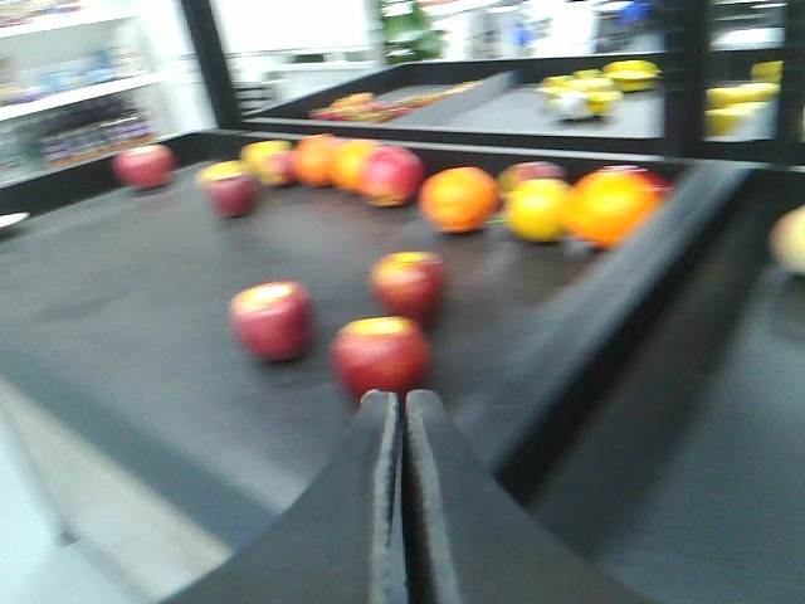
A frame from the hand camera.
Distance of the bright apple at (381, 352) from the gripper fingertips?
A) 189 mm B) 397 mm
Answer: B)
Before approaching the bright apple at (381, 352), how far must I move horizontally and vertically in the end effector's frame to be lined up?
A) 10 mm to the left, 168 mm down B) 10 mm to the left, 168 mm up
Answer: A)
